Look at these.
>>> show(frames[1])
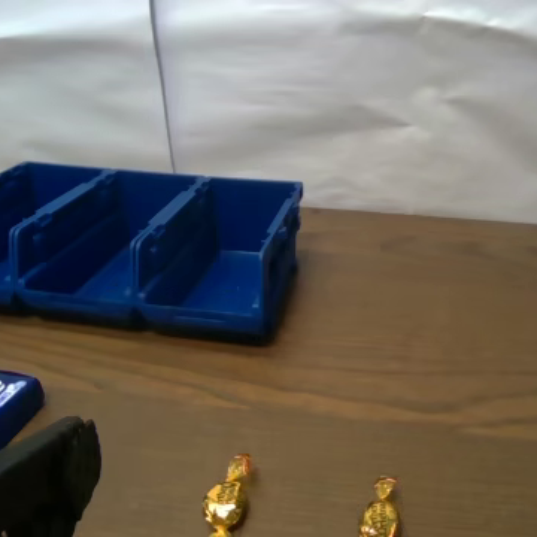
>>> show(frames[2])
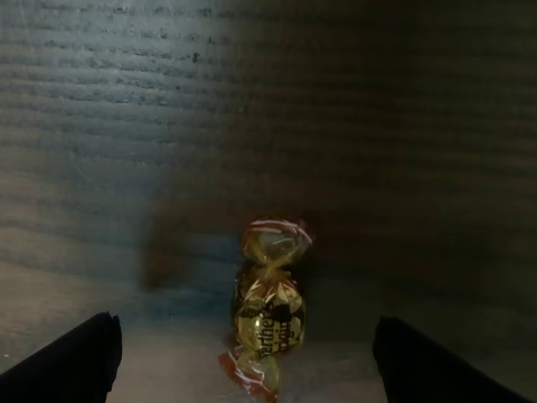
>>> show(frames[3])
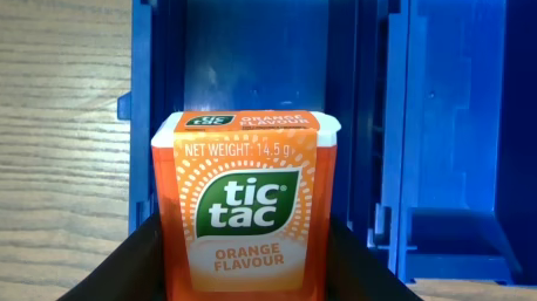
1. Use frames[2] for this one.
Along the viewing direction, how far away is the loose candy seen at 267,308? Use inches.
about 3.8in
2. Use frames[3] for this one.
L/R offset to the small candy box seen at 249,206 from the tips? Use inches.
right by 0.1in
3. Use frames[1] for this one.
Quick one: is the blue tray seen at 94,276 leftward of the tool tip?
yep
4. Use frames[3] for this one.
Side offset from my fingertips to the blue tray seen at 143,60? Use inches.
left by 1.4in
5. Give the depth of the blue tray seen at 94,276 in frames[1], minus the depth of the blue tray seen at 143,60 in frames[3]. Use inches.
12.8in
